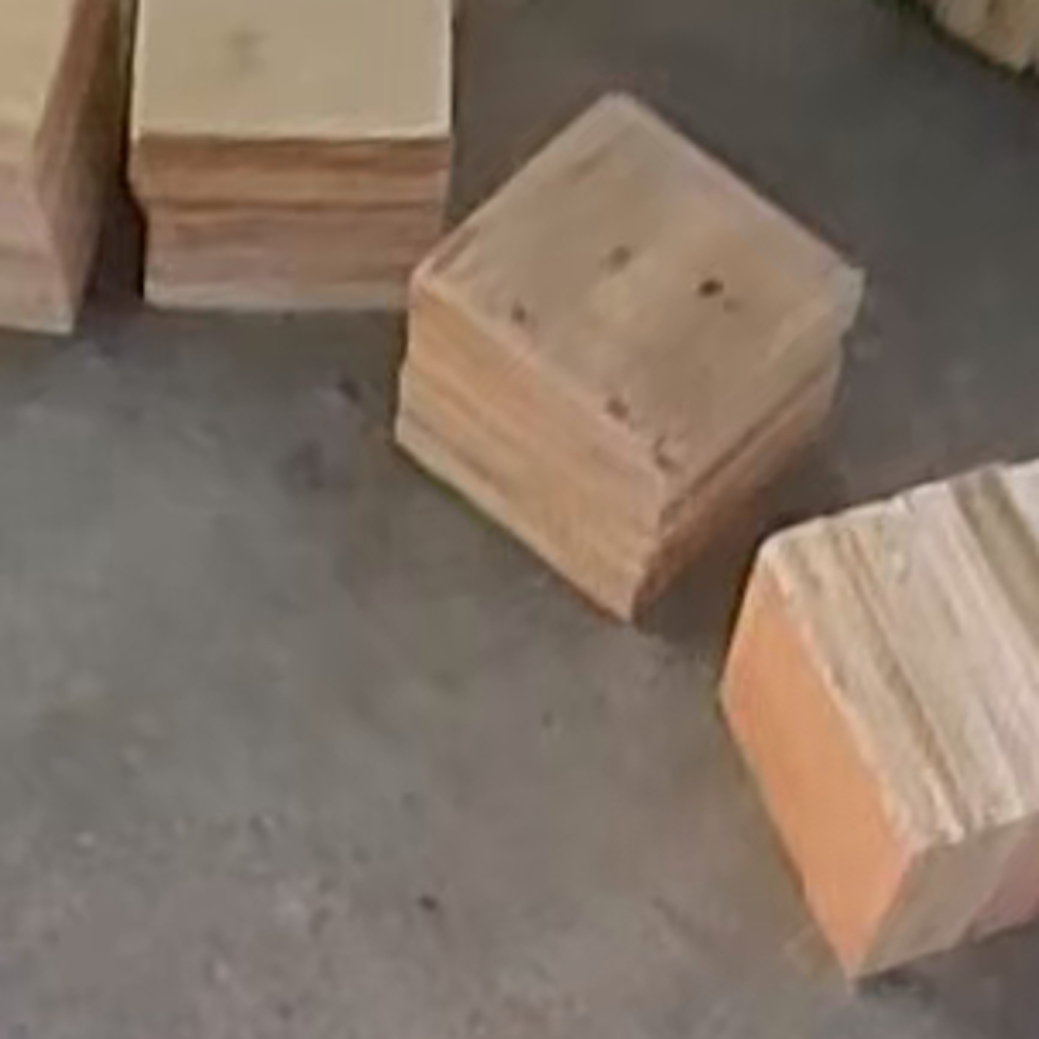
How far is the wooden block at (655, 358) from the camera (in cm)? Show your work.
Endpoints: (746, 181), (479, 515)
Actual span ≈ 12.4 cm
Span in the image = √((746 − 479)² + (515 − 181)²) = 428 px
Focal length ≈ 2420 px
Depth = focal length × actual span / span in the image = 2420 × 12.4 / 428 = 70.1 cm
